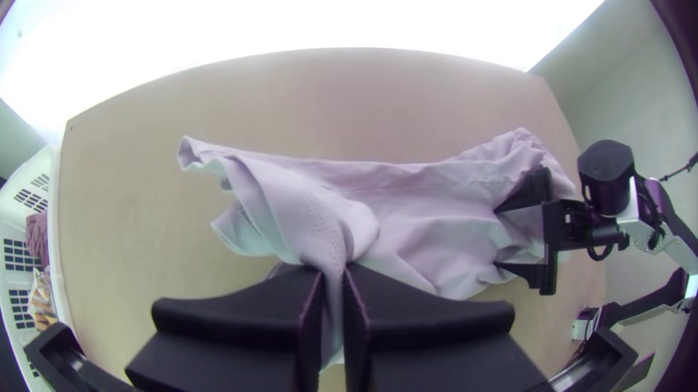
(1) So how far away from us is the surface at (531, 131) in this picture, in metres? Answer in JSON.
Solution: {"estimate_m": 0.403}
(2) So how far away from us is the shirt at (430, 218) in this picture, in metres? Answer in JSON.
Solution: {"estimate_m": 0.278}
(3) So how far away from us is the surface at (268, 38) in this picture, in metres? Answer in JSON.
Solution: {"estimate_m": 0.329}
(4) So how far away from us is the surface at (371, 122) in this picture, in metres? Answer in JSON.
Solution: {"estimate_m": 0.321}
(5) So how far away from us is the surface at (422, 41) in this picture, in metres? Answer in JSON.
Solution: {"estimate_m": 0.400}
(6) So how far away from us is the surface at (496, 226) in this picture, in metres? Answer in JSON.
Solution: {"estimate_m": 0.280}
